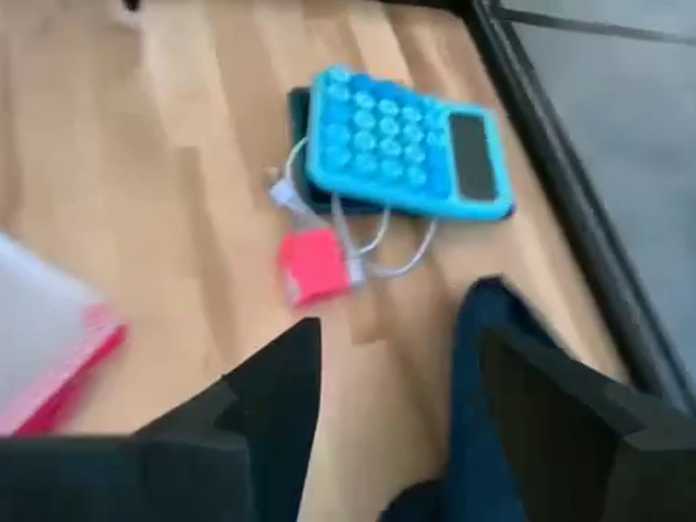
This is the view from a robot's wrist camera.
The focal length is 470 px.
- Estimate, in the real 3D scene, the distance from the point at (x=486, y=54) to the point at (x=486, y=361). (Unit: millimetres) A rough figure will do.
- 461 mm
- distance from camera to the point at (x=589, y=332) (millimetres)? A rough figure will do.
- 394 mm
- Could you estimate how far the point at (x=486, y=54) is from the camera (millimetres)? A rough figure will do.
- 481 mm
- Is the point at (x=544, y=244) out past 600 mm from the camera? (Y/N)
- N
- Any idea how far the point at (x=290, y=254) is from the point at (x=58, y=81) (millimetres)? A rough figure will do.
- 193 mm
